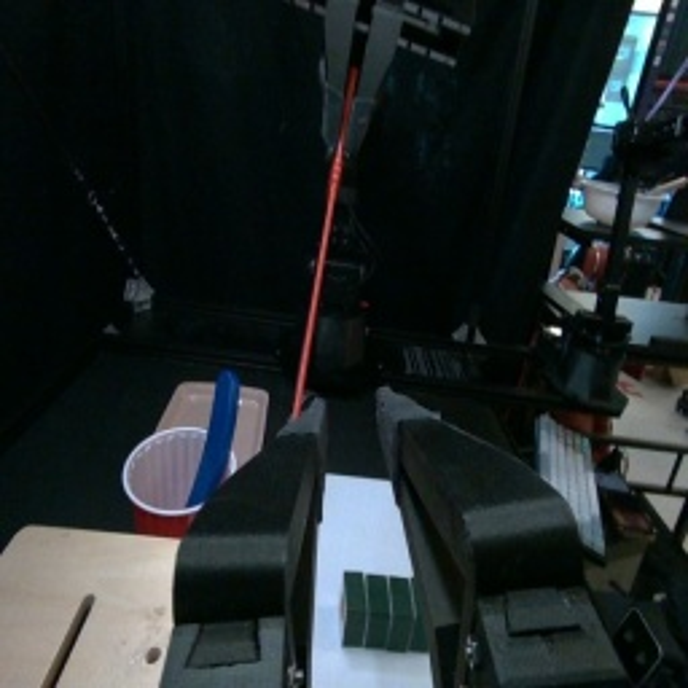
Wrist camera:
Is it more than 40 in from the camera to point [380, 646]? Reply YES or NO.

NO

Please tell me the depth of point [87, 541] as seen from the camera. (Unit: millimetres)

Somewhere near 303 mm.

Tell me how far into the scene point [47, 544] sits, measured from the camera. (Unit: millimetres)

297 mm, roughly.

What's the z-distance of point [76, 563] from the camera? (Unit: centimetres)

Its depth is about 28.8 cm.

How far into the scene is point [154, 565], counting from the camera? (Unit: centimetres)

That's 29.4 cm.

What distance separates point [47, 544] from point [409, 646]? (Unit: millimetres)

The distance is about 322 mm.

